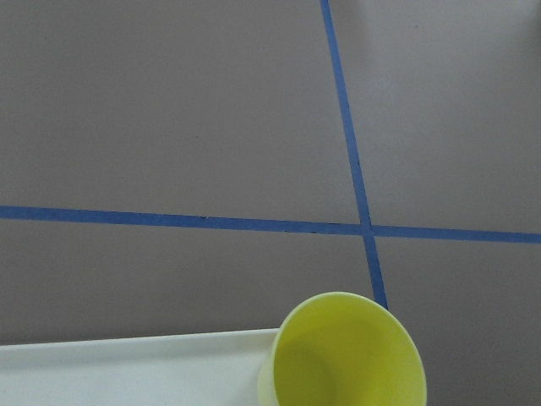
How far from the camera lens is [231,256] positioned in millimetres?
286

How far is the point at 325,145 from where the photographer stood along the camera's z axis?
0.358m

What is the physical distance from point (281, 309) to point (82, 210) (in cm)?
15.7

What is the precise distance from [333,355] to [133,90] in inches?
10.55

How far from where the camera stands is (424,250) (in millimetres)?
326

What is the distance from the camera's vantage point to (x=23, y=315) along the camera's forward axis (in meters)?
0.239

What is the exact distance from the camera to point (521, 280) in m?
0.332

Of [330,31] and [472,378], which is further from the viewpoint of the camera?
[330,31]

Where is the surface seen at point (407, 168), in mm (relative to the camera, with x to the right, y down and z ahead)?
(127, -34, 365)

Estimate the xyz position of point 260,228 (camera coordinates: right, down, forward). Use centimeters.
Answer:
(-0.8, 1.8, 30.3)

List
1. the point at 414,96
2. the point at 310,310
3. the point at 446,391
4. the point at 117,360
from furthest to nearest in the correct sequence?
the point at 414,96 → the point at 446,391 → the point at 117,360 → the point at 310,310

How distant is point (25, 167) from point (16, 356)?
0.133m

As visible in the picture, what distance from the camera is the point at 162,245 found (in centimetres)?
28.0

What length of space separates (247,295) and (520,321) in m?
0.221

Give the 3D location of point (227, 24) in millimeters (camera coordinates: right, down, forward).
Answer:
(-45, -189, 409)

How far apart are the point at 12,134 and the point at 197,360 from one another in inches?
8.57

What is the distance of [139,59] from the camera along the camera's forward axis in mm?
360

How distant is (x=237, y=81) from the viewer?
373 millimetres

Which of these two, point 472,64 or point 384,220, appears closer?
point 384,220

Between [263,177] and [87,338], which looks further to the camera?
[263,177]

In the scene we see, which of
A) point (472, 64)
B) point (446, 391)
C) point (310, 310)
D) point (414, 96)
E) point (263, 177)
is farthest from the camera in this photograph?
point (472, 64)

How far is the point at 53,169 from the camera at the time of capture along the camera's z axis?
0.289m
